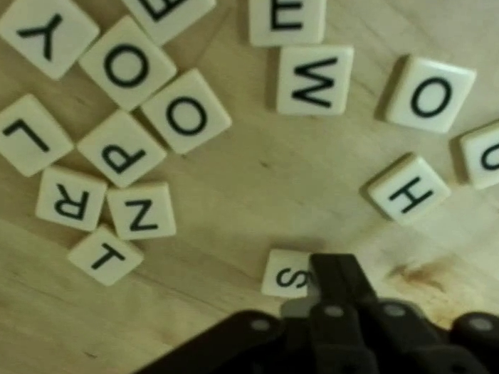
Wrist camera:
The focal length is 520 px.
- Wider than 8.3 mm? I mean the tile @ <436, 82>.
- Yes.
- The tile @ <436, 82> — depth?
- Roughly 5.4 in.
